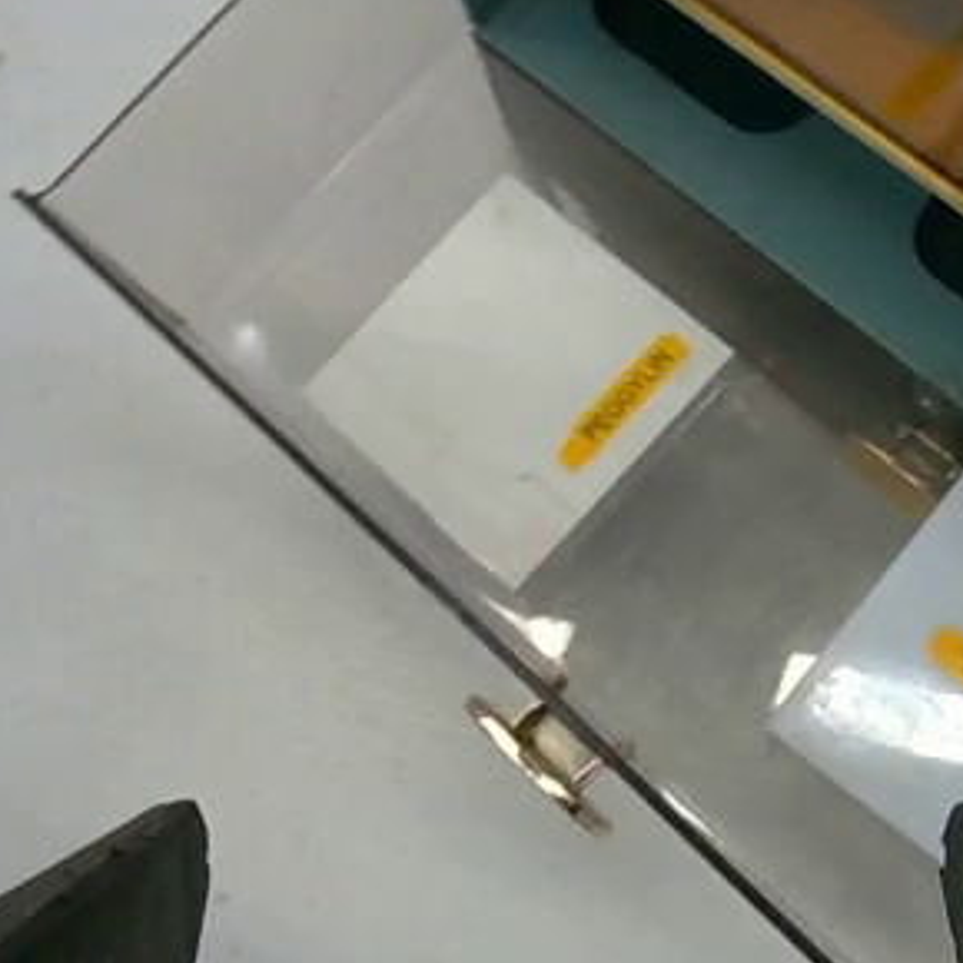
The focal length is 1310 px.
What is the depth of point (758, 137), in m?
0.324
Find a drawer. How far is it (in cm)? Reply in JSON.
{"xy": [808, 609], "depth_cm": 38.4}
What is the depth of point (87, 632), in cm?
42.0
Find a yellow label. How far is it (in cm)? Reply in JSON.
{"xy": [629, 393], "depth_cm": 30.2}
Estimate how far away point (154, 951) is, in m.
0.131
